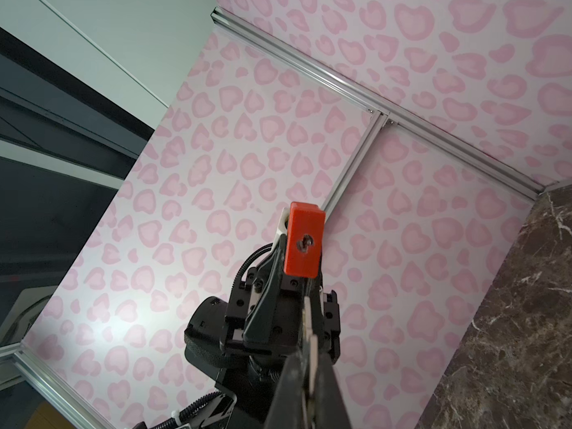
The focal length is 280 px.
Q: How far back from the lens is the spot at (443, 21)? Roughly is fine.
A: 0.42 meters
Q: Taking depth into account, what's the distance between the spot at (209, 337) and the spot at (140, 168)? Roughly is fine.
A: 0.67 meters
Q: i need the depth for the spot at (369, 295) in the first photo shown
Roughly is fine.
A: 0.67 meters
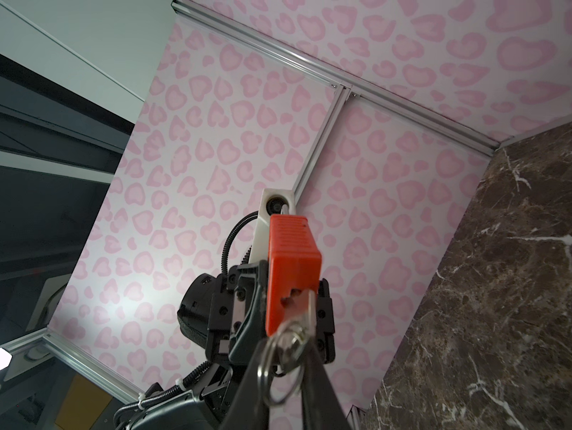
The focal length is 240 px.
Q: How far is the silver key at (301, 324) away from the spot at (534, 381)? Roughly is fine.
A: 0.38 meters
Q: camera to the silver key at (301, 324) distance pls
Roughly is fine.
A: 0.09 meters
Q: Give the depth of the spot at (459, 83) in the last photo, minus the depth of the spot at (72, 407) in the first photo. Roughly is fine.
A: -0.23 meters
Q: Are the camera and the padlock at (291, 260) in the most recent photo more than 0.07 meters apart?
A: yep
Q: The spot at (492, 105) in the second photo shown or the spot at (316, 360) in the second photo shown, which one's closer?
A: the spot at (316, 360) in the second photo shown
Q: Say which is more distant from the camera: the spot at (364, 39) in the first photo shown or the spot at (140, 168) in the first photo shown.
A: the spot at (140, 168) in the first photo shown
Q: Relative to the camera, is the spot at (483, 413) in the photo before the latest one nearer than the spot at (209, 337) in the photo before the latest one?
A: nope
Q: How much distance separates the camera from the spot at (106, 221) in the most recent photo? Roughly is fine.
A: 0.75 meters
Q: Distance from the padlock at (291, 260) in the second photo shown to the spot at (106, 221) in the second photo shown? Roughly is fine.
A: 0.87 meters
